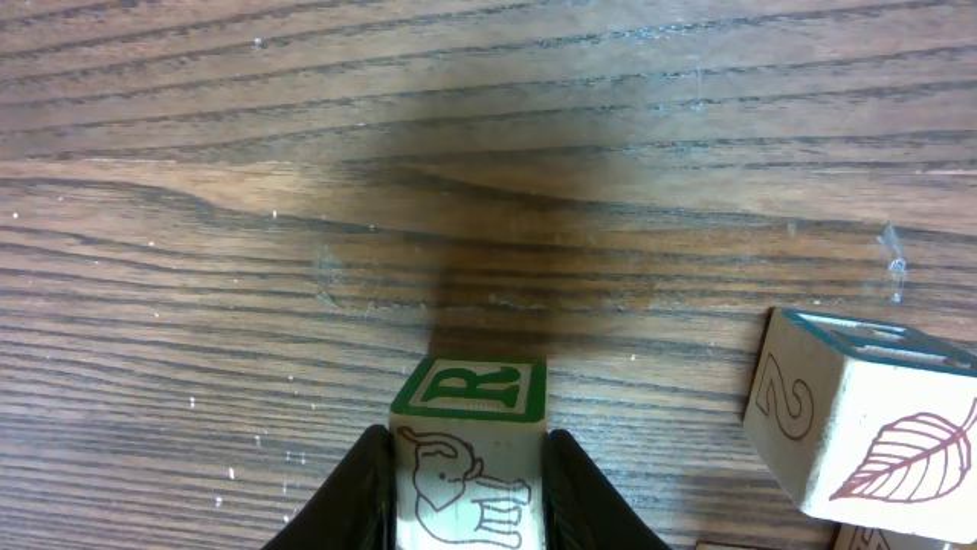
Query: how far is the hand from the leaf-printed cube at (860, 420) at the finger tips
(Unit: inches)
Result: From the fingertips, the distance to the leaf-printed cube at (860, 420) comes to 2.6 in.
